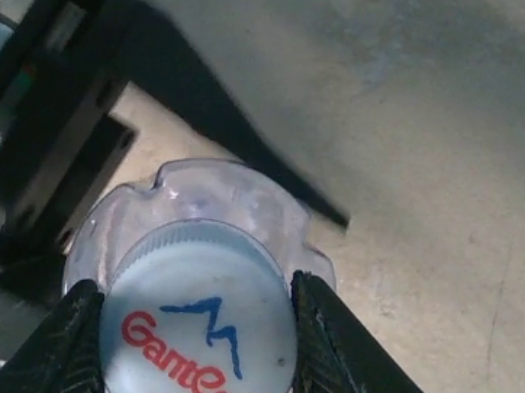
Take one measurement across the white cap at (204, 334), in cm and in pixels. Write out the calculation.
Actual span: about 2.9 cm
Opposite edges: (102, 334), (295, 334)
Apparent span = 295 - 102 = 193 px
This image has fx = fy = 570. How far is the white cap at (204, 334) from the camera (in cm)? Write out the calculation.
Distance = focal length * actual span / apparent span = 570 * 2.9 / 193 = 8.6 cm
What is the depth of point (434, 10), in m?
0.295
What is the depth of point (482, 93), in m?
0.279
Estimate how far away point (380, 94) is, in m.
0.295
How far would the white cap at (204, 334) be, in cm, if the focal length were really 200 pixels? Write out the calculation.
Distance = focal length * actual span / apparent span = 200 * 2.9 / 193 = 3.0 cm
